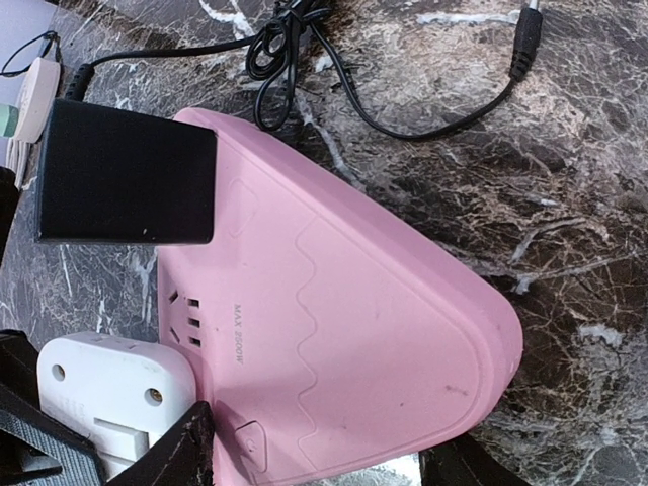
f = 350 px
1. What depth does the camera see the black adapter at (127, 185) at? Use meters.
0.079 m.
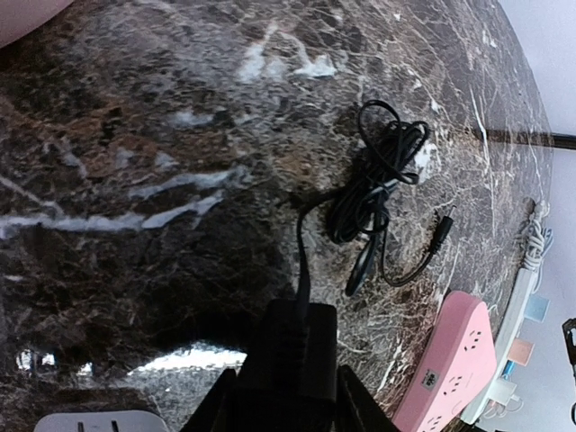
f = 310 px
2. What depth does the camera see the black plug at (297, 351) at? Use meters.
0.081 m.
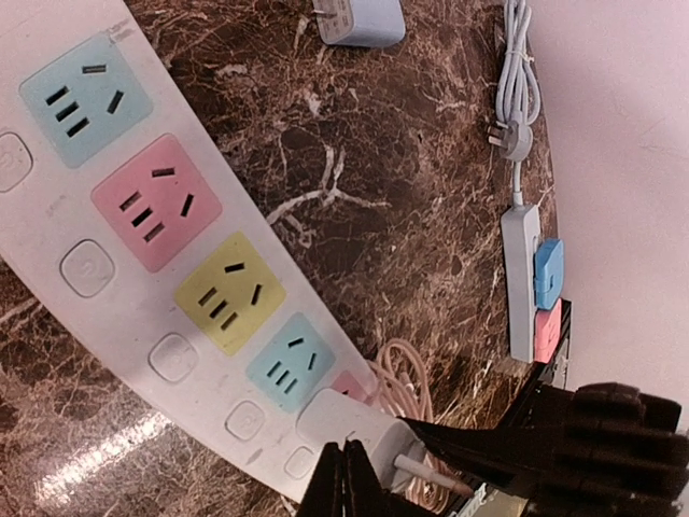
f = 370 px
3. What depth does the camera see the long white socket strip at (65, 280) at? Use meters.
0.091 m.
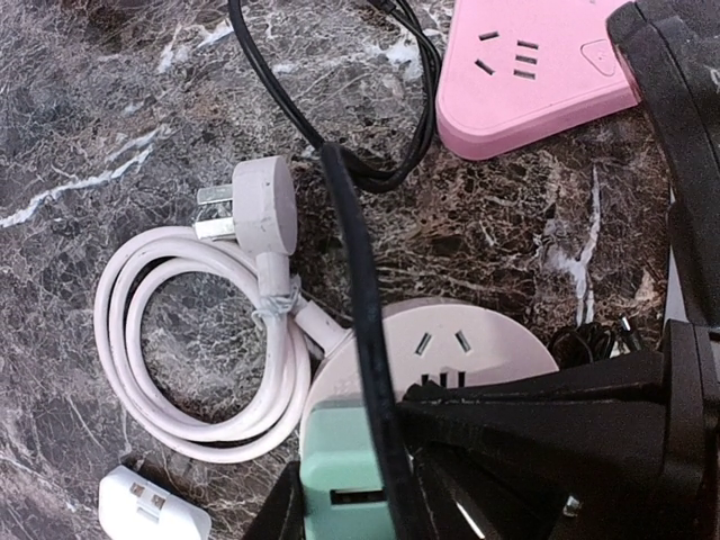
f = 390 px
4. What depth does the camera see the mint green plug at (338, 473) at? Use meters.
0.076 m.
